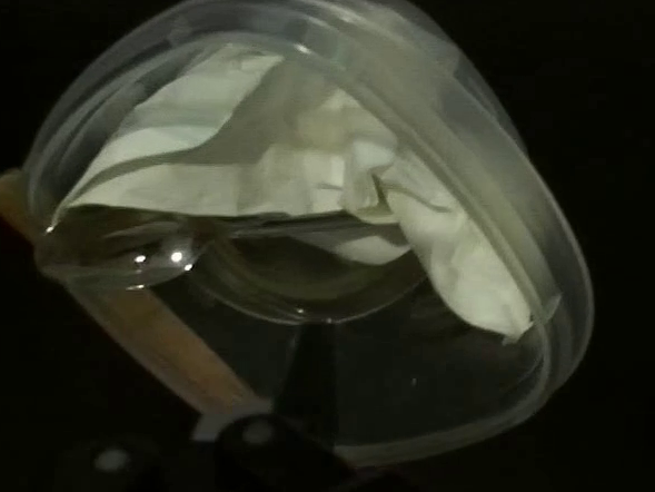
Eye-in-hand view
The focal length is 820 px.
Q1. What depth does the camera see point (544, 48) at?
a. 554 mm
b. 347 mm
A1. b.

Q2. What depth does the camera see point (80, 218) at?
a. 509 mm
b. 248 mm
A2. b.

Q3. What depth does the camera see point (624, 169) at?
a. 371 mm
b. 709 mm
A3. a.

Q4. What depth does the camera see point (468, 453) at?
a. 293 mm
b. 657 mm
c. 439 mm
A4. c.

